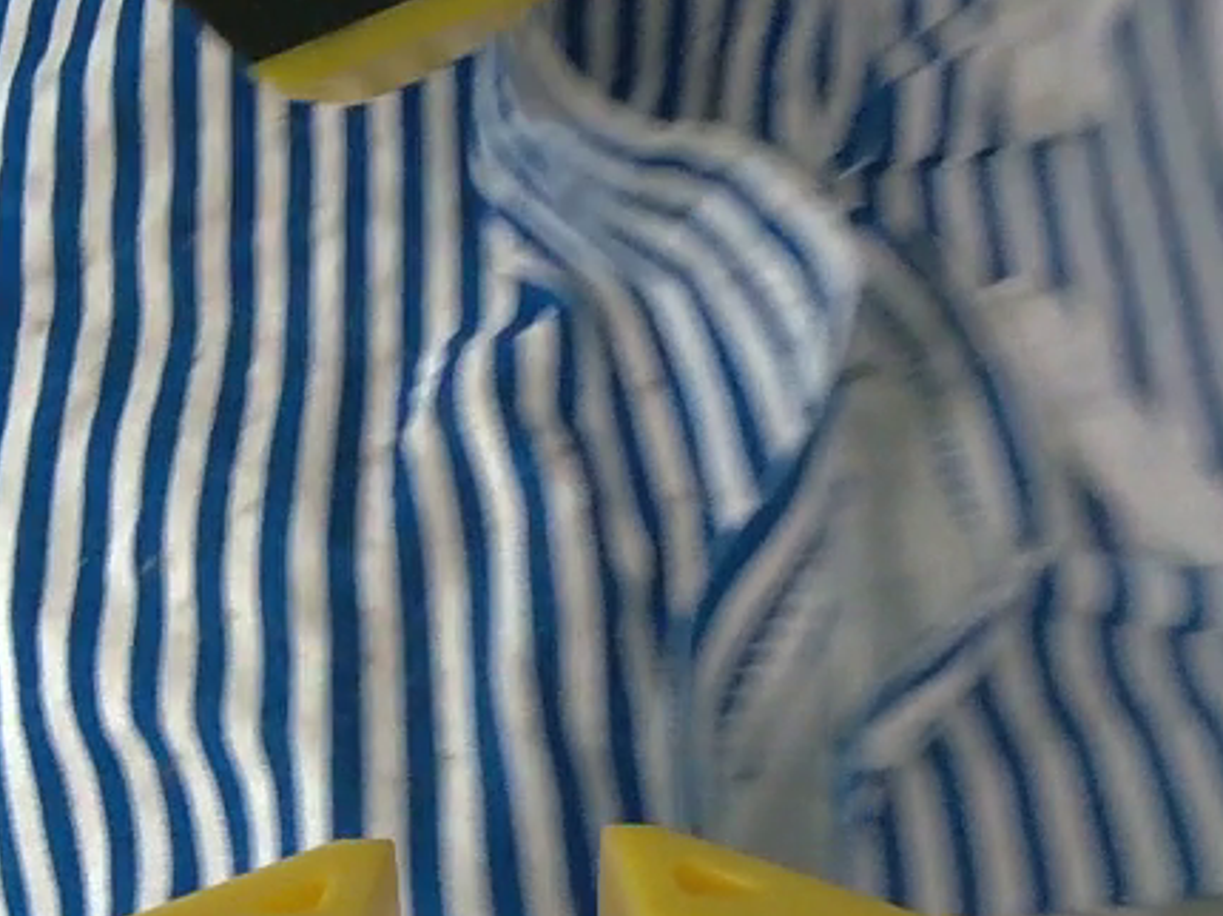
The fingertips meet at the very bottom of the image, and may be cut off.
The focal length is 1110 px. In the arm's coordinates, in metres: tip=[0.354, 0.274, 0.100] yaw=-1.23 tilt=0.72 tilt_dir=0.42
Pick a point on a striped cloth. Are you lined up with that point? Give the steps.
Striped cloth: at (516, 465)
Going straight down, the gripper lands at: (537, 836)
Error right in the picture ≈ 0.000 m
Error up in the picture ≈ 0.051 m
Picture right, in the arm's axes = (cos(yaw), sin(yaw)) = (cos(-1.23), sin(-1.23)) = (0.334, -0.942)
Picture up, in the arm's axes = (-sin(yaw), cos(yaw)) = (0.942, 0.334)
Move = error right × picture right + error up × picture up = 0.000 × (0.334, -0.942) + 0.051 × (0.942, 0.334) = (0.048, 0.017) m
Target = tip + move = (0.354, 0.274) + (0.048, 0.017) = (0.402, 0.291) m
Length of the move = √(0.048² + 0.017²) = 0.051 m
Lined up (within 0.02 m)? 0.051 ≥ 0.02, so no
